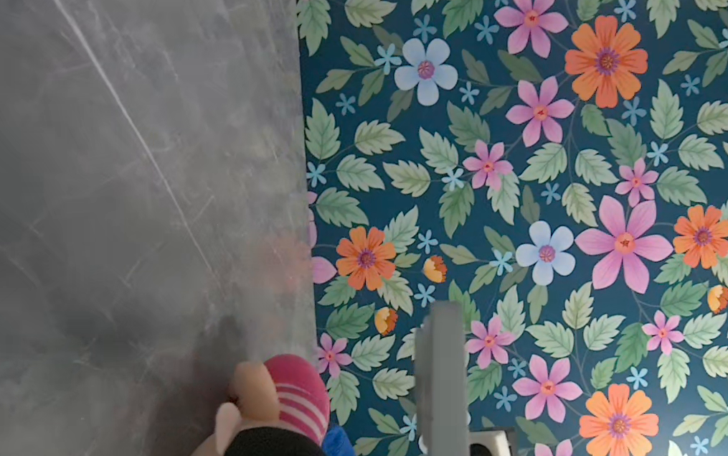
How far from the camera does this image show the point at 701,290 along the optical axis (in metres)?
0.628

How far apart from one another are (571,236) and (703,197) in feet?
0.665

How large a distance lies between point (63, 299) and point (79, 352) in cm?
2.4

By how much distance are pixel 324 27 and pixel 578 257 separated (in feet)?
1.554

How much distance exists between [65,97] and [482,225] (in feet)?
1.754

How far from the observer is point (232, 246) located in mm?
421

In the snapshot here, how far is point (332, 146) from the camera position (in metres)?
0.737

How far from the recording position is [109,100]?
0.288 m

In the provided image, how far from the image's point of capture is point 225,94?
0.438 meters

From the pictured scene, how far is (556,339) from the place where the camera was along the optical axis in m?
0.661

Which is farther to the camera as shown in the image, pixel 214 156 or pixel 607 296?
pixel 607 296

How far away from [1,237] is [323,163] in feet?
1.767

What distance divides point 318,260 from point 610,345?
45.0cm

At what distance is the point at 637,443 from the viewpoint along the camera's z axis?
626 mm

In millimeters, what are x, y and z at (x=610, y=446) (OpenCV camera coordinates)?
(370, 307, 633)

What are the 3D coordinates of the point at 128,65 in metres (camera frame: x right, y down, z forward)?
(-0.123, -0.078, 0.309)

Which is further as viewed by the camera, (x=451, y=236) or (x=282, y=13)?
(x=451, y=236)

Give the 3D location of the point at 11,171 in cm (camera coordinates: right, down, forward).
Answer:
(-13.3, -1.7, 22.2)

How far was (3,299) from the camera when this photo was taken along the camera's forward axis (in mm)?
208

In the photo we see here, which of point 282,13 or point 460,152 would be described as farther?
point 460,152

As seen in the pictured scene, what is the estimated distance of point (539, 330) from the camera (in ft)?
2.189
